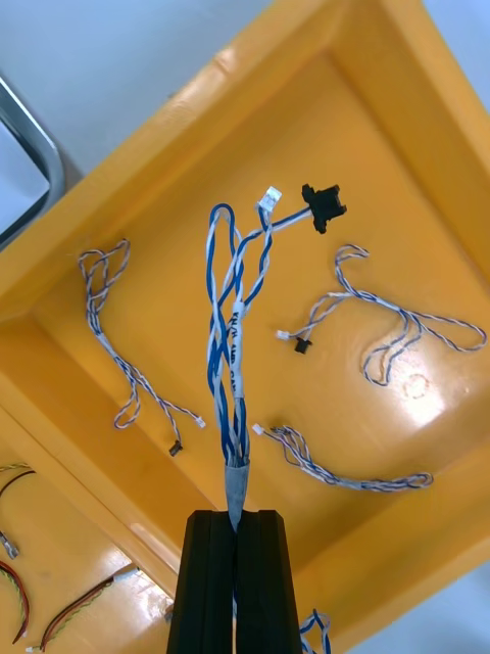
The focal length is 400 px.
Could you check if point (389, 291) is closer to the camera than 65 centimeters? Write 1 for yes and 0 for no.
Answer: 1
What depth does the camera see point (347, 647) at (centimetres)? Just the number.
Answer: 28
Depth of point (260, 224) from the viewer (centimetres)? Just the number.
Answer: 28
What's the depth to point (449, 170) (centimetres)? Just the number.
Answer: 24
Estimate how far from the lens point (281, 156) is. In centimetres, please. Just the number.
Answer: 27
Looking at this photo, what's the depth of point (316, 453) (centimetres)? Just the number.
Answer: 31
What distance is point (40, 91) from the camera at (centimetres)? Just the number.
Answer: 26
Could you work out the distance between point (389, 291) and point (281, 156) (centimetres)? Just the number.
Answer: 12
